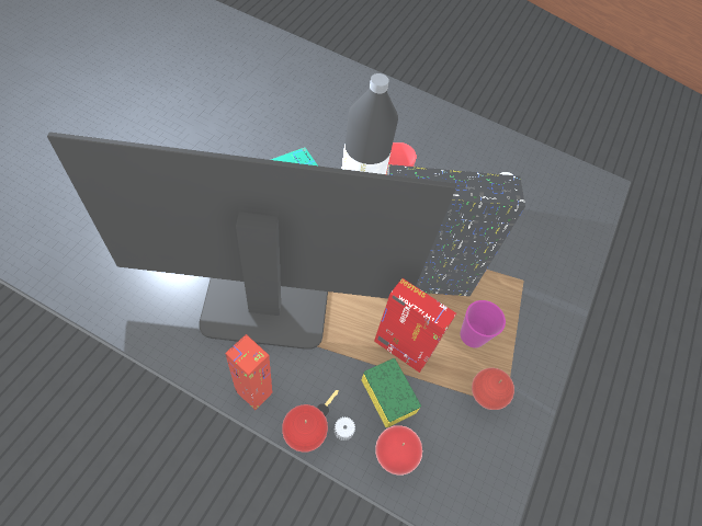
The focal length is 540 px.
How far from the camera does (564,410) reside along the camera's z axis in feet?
5.863

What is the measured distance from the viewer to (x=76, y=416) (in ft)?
5.338

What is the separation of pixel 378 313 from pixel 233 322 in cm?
26.6

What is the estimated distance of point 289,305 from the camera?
38.60 inches

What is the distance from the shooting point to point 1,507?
4.870 feet

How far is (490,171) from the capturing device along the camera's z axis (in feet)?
3.988

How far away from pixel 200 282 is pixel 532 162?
789 mm

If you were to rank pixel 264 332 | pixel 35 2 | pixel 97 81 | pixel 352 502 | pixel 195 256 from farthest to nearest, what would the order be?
pixel 352 502 > pixel 35 2 > pixel 97 81 > pixel 264 332 > pixel 195 256

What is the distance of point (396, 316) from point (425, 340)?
5.9cm

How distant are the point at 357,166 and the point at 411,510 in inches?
23.35

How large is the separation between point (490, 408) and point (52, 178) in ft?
3.139

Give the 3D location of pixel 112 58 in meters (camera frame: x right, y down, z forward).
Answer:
(-0.572, -0.490, 1.286)

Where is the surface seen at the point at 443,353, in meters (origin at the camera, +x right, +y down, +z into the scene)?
(0.168, 0.164, 0.972)

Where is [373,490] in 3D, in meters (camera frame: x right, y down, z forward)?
(0.035, 0.357, 0.842)

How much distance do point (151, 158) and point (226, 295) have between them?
1.192ft

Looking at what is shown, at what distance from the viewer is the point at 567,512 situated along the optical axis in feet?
5.320

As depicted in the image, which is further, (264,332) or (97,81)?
(97,81)

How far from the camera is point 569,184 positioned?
1.218m

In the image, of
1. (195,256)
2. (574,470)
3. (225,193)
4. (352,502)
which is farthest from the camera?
(574,470)

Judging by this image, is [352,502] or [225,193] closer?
[225,193]

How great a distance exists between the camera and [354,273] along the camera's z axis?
2.854 ft

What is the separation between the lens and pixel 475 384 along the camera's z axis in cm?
90.2

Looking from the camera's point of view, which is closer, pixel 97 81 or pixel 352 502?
pixel 97 81
